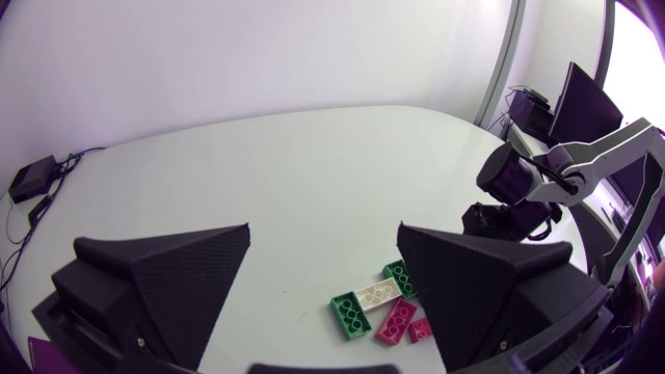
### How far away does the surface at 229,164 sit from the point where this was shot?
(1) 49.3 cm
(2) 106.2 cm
1

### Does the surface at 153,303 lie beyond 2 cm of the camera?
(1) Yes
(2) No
1

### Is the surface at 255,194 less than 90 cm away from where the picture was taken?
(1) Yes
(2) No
1

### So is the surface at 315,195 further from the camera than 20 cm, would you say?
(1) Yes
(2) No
1

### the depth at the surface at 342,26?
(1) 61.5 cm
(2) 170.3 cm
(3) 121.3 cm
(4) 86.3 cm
1

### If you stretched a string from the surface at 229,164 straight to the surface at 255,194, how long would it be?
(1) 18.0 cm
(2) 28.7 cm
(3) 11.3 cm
3

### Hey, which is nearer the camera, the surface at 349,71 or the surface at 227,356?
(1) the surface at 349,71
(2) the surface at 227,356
2

